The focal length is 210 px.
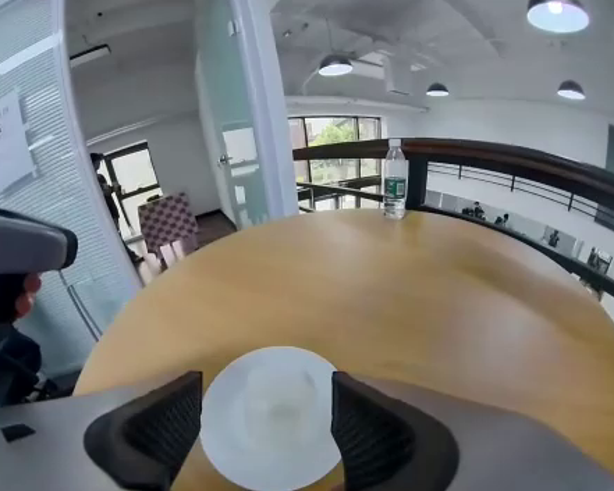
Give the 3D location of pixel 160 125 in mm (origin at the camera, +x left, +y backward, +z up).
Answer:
(2466, -2953, 2218)

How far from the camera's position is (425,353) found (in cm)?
22.2

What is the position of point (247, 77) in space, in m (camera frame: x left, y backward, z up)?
(0.278, -0.946, 0.906)

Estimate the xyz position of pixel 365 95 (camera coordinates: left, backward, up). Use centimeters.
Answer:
(-145.2, -447.8, 350.1)

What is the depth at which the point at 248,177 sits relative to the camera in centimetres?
138.1

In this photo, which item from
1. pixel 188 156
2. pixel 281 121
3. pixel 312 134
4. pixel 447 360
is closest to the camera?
pixel 447 360

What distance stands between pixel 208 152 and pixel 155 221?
194.5cm

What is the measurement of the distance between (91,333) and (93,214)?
65.6 centimetres

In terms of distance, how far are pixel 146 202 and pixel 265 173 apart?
1911mm

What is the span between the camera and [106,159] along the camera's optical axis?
2604mm

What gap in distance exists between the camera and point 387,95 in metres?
4.75

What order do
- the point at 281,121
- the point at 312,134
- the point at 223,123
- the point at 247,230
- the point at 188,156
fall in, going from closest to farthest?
the point at 247,230, the point at 281,121, the point at 223,123, the point at 188,156, the point at 312,134

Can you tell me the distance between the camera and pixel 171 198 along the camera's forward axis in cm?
220.1

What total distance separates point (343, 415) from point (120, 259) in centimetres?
124.8

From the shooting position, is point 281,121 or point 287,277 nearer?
point 287,277

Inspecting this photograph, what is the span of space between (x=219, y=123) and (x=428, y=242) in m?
1.84

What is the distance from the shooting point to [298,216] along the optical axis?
2.463ft

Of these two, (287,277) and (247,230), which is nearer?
(287,277)

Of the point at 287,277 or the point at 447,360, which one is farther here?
the point at 287,277

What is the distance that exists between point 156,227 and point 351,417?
9.335 ft

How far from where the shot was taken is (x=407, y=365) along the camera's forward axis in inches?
8.33

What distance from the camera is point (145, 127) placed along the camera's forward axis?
282.1cm

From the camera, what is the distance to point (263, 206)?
1.30 metres
